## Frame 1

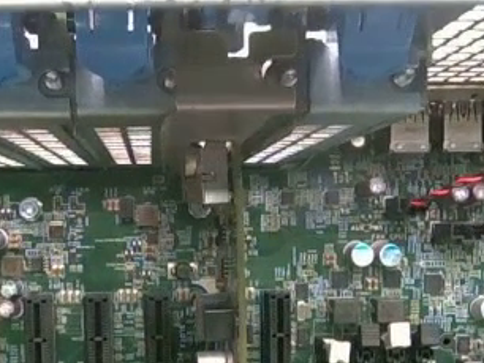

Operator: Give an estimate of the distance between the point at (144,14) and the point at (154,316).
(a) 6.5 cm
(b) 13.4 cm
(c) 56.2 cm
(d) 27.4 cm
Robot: (b) 13.4 cm
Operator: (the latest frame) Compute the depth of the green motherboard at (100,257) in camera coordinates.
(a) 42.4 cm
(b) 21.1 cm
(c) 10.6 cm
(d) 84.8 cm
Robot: (b) 21.1 cm
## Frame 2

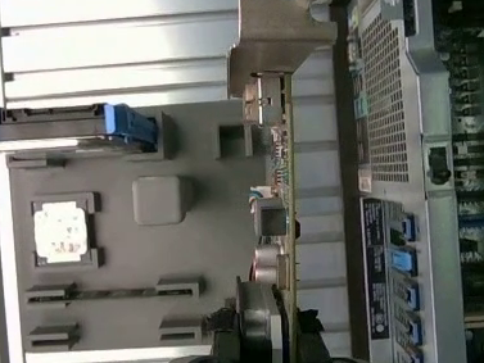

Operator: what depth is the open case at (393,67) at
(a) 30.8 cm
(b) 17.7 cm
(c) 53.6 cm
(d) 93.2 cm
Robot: (a) 30.8 cm
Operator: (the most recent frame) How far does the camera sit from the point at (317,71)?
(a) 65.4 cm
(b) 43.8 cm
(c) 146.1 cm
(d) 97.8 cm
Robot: (b) 43.8 cm
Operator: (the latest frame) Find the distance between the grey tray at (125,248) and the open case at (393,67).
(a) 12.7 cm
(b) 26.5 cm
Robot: (b) 26.5 cm
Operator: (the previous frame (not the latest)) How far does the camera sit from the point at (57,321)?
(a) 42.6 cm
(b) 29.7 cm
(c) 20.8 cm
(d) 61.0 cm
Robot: (c) 20.8 cm
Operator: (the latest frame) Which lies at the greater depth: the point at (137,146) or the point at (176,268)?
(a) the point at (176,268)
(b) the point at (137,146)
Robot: (a) the point at (176,268)
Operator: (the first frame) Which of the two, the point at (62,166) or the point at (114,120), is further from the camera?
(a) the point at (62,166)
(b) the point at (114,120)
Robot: (a) the point at (62,166)
